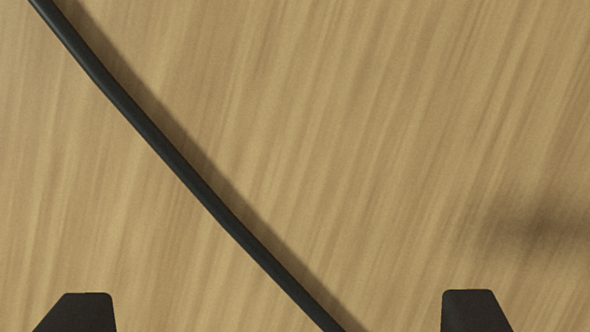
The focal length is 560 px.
Need depth of point (494, 32) from the camera.
5.5in
how far do I still have to push forward to be even with point (354, 53)
2.0in
How far must the end effector move forward until its tips are level with point (378, 267)?
2.0in
What is the two-direction offset between the gripper axis and point (354, 53)?
0.6in right / 1.8in up
